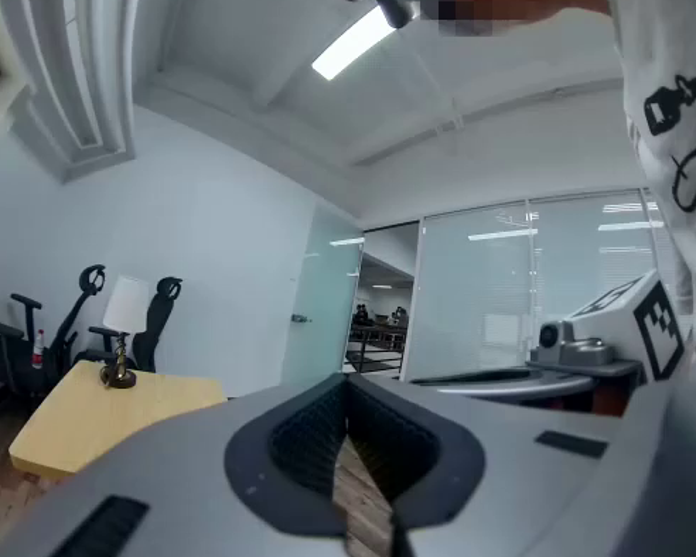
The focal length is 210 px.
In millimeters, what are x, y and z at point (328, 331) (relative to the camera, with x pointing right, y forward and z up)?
(-228, 2527, -645)

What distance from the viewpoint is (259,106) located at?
6.410ft

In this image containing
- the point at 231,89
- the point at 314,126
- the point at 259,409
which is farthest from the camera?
the point at 314,126

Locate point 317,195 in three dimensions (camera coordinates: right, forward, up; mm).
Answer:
(-368, 2477, 1017)

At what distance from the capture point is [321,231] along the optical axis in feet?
8.166

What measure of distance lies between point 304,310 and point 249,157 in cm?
175.2

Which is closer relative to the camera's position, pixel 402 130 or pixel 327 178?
pixel 402 130

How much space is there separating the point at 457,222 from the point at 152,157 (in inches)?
115.03

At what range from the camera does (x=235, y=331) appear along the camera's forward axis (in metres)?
1.809

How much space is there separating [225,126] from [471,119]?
8.942 feet

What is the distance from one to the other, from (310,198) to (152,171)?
1.658m

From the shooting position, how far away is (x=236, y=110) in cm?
177.9

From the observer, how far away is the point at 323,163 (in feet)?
8.579

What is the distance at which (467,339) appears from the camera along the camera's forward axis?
5.615ft

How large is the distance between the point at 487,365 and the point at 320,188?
2629mm

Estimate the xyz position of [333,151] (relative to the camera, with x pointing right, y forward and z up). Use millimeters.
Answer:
(-198, 2712, 1787)

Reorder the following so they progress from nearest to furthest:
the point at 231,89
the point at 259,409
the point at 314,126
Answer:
1. the point at 259,409
2. the point at 231,89
3. the point at 314,126

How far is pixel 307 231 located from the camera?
2364mm

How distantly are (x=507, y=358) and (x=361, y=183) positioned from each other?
2.899 metres

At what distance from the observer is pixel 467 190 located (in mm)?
1982

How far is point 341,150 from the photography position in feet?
9.240

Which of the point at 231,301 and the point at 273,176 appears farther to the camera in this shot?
the point at 273,176

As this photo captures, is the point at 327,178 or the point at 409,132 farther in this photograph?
the point at 327,178
